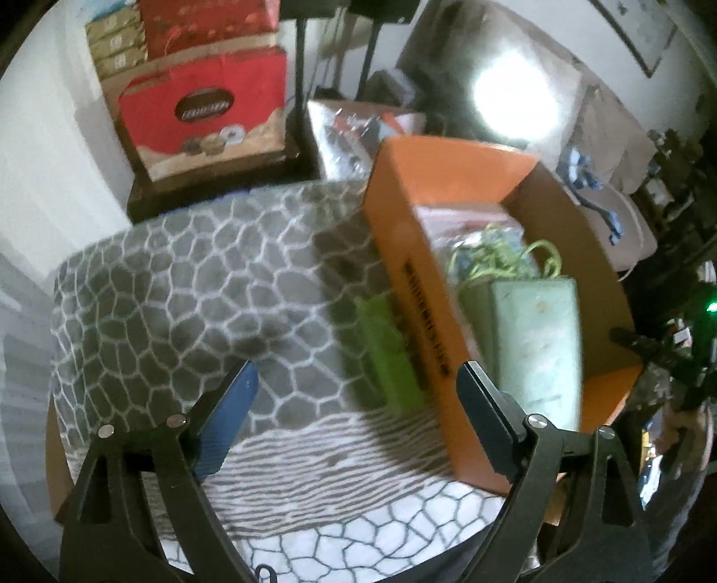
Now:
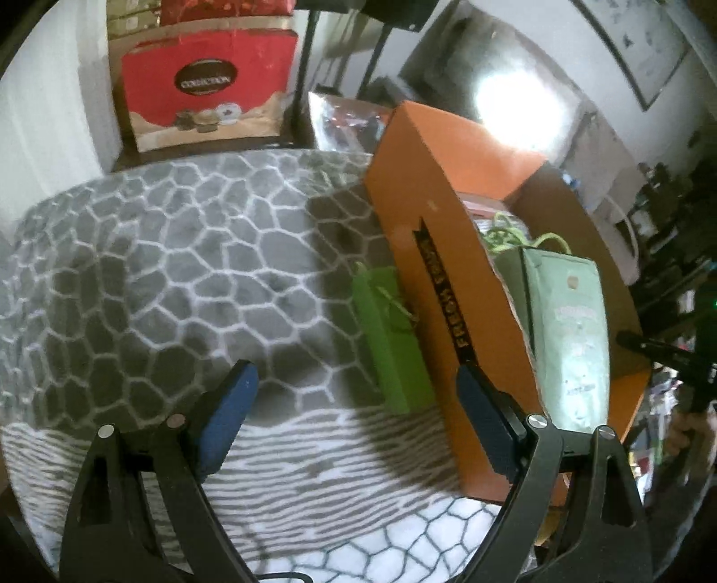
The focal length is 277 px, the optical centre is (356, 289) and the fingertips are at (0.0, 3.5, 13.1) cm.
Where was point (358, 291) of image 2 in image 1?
[361, 315]
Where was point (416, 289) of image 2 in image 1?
[409, 311]
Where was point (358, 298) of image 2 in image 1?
[361, 321]
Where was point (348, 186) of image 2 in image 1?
[348, 215]
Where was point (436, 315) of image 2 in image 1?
[423, 336]
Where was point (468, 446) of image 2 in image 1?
[460, 441]
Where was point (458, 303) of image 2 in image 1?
[436, 330]
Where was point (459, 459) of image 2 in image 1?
[450, 450]
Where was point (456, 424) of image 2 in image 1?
[445, 422]
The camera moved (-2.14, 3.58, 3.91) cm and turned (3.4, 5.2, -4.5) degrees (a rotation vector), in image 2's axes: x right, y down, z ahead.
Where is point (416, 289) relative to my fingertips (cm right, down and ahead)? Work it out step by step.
Same point in image 1: (409, 311)
Lens distortion: small
Without the rotation = (409, 311) rotated by (-3.4, -5.2, 4.5) degrees = (381, 330)
Shift in y = 330 − 289 = 41 px
Pixels from centre = 330 − 289 = 41 px
Depth = (focal length × move down − pixels from centre × move ahead) / shift = (277 × 3.58 − 41 × 3.91) / 41 = (991.66 − 160.31) / 41 = 831.35 / 41 = 20.3 cm
Right of the camera = (x − centre x) × depth / focal length = (416 − 356) × 20.3 / 277 = 4.4 cm
Down from the camera = (y − centre y) × depth / focal length = (289 − 289) × 20.3 / 277 = 0.0 cm
From the fingertips = (right, down, depth) − fingertips = (4.4, 0.0, 20.3) − (0.0, 3.5, 13.1) = (4.4, -3.5, 7.2) cm
Would closing now pinch that exact spot? no
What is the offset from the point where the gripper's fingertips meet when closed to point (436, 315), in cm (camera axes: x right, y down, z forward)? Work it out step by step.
Same point in image 1: (423, 336)
Lens distortion: small
Without the rotation = (423, 336) rotated by (-3.4, -5.2, 4.5) degrees = (393, 356)
Shift in x = 393 − 436 = -43 px
Pixels from centre = 393 − 356 = 37 px
Depth = (focal length × move right − pixels from centre × move ahead) / shift = (277 × (-2.14) − 37 × 3.91) / (-43) = (-592.78 − 144.67) / (-43) = -737.45 / (-43) = 17.2 cm
Right of the camera = (x − centre x) × depth / focal length = (436 − 356) × 17.2 / 277 = 5.0 cm
Down from the camera = (y − centre y) × depth / focal length = (315 − 289) × 17.2 / 277 = 1.6 cm
From the fingertips = (right, down, depth) − fingertips = (5.0, 1.6, 17.2) − (0.0, 3.5, 13.1) = (5.0, -1.9, 4.1) cm
Would closing now pinch that exact spot? no
